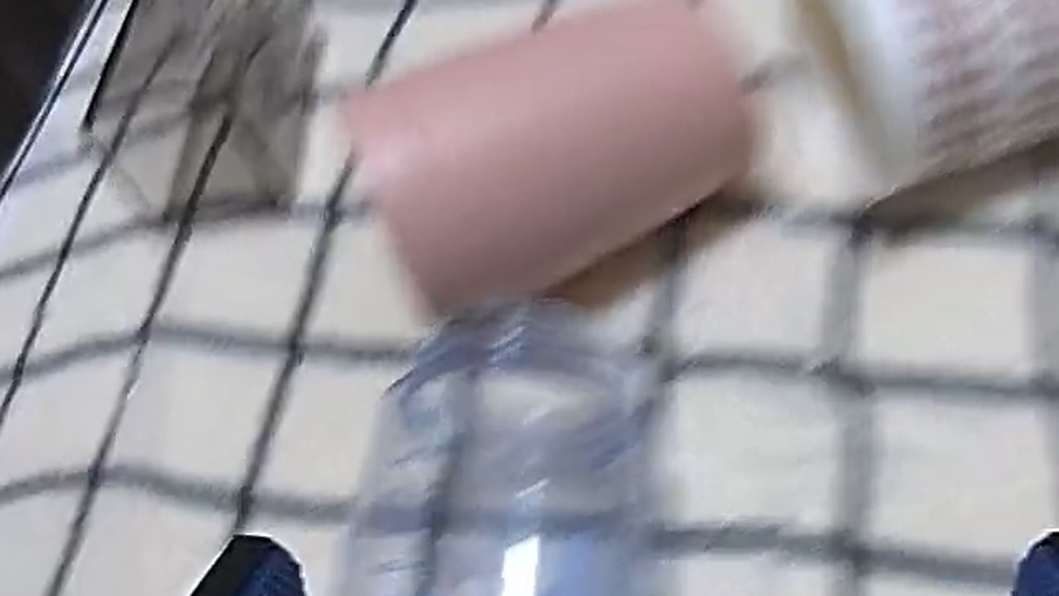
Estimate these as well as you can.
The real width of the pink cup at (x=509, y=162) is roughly 62 millimeters.
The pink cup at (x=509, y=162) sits 246 millimeters from the camera.
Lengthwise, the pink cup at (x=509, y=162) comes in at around 99 millimeters.
